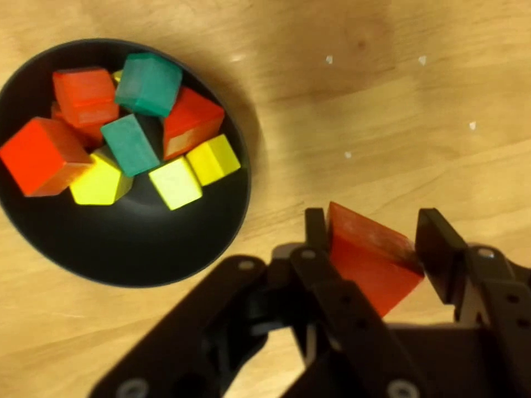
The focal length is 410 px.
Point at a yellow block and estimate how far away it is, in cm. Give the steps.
Pixel: (213, 161)
Edge pixels: (203, 142), (222, 177)
Span in the image = √((222 − 203)² + (177 − 142)²) = 40 px
Actual span ≈ 2.8 cm
Distance = focal length × actual span / span in the image = 410 × 2.8 / 40 = 28.7 cm
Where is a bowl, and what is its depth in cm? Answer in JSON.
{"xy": [129, 244], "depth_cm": 33.3}
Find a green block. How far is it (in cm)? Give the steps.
Pixel: (151, 76)
Edge pixels: (140, 112), (158, 55)
Span in the image = √((158 − 140)² + (112 − 55)²) = 60 px
Actual span ≈ 3.8 cm
Distance = focal length × actual span / span in the image = 410 × 3.8 / 60 = 26.0 cm
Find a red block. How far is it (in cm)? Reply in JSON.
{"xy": [46, 159], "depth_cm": 25.9}
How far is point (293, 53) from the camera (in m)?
0.308
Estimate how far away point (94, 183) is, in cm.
29.1
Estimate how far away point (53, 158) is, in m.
0.259
